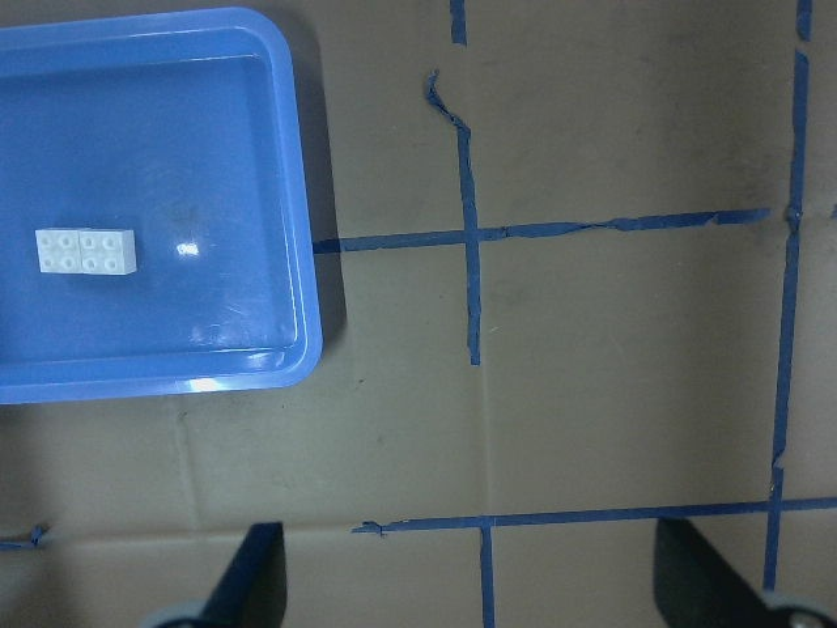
The lateral and vertical move bringing the gripper in line with the block at (x=59, y=254) is 28.1 cm to the left and 6.9 cm up.
In camera coordinates, the block at (x=59, y=254) has a depth of 45.0 cm.
